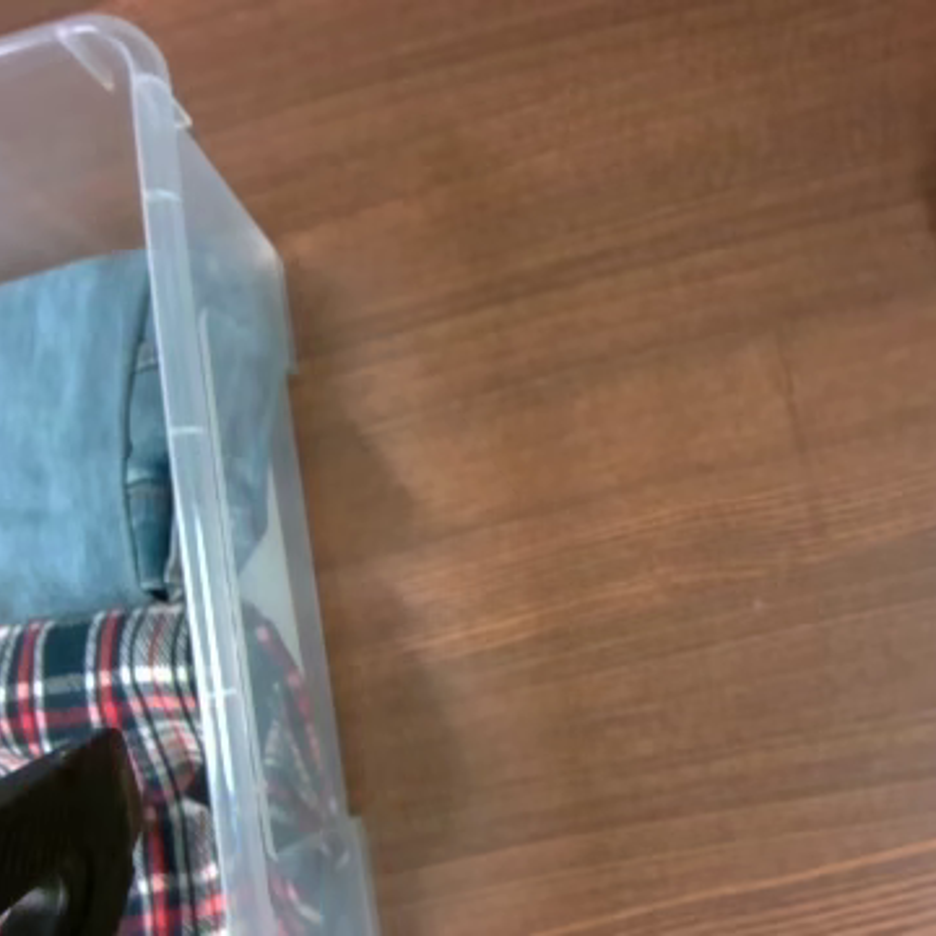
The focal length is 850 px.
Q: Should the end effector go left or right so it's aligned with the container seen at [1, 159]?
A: left
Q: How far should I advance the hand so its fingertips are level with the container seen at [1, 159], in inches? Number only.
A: 10.8
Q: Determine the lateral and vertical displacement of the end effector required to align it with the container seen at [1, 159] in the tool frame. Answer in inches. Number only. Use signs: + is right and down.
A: -8.7, -1.7
